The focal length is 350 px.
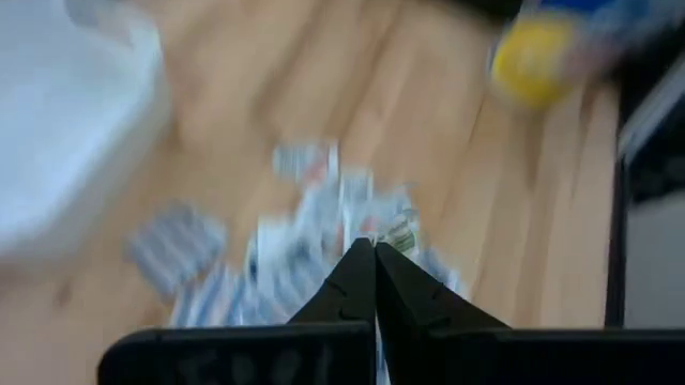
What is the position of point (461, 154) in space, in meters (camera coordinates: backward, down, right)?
(-0.377, -0.046, 0.127)

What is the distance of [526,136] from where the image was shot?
408 millimetres

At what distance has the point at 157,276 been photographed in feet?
0.890

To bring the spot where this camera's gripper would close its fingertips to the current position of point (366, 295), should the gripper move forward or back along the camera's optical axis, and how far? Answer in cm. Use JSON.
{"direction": "back", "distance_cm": 3.9}

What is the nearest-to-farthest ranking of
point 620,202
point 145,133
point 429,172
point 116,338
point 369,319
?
point 369,319
point 116,338
point 145,133
point 429,172
point 620,202

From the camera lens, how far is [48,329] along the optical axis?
0.808 feet

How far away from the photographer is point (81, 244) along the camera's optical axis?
0.269 meters

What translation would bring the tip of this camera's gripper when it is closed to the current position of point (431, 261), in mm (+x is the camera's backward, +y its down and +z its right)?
(-214, 42, 71)

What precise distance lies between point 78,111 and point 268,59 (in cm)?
18.0

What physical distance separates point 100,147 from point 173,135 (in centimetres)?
6.0

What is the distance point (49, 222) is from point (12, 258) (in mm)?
33

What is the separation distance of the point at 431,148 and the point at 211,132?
0.732 ft

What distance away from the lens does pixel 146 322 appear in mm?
260

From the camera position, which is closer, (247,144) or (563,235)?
(247,144)

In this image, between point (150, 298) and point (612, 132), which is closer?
point (150, 298)

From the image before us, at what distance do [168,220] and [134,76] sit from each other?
0.140 m

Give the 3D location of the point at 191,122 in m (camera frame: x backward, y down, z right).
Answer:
(-0.323, -0.069, -0.144)

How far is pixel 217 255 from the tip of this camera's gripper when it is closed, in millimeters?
212

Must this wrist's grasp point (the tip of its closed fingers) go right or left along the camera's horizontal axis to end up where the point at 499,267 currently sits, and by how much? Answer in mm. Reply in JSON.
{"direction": "right", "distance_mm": 141}

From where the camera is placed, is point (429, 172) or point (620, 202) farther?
point (620, 202)

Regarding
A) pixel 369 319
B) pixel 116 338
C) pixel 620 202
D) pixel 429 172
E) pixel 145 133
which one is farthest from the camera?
pixel 620 202

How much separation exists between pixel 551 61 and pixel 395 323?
39.2 cm

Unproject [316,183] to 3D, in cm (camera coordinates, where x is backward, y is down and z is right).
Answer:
(-32.5, -1.2, -2.7)

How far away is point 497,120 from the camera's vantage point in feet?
1.334

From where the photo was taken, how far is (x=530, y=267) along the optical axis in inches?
13.70

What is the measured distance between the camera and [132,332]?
259mm

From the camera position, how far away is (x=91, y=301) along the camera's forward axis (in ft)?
0.846
